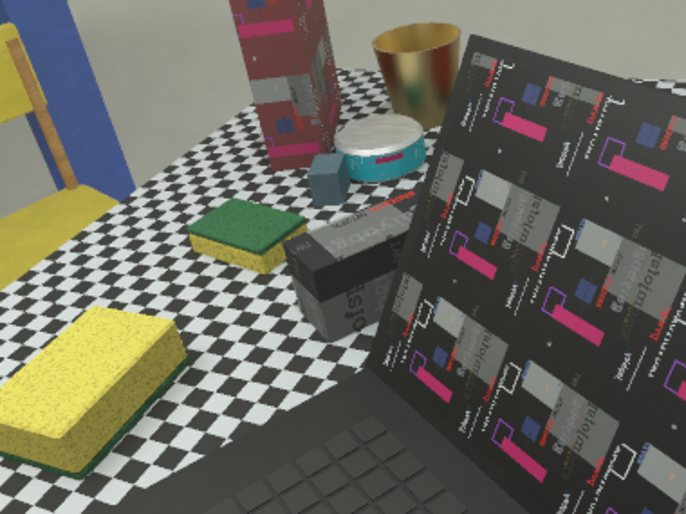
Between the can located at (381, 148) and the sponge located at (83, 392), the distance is 0.35 m.
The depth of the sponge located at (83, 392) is 0.50 m.
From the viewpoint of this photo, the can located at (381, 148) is 0.73 m away.
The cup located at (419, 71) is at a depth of 0.79 m.
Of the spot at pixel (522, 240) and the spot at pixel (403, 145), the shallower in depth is the spot at pixel (522, 240).
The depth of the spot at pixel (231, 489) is 0.45 m.
